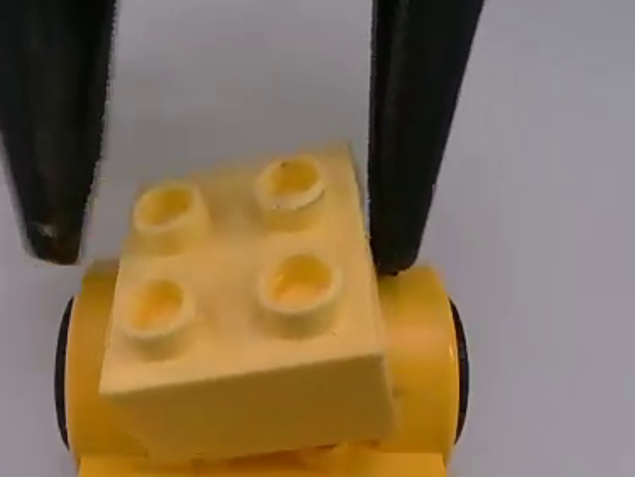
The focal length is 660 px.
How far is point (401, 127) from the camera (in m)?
0.08
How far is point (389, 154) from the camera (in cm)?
8.5
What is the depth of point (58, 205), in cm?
8.9
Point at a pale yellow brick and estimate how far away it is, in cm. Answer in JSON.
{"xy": [269, 400], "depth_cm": 7.7}
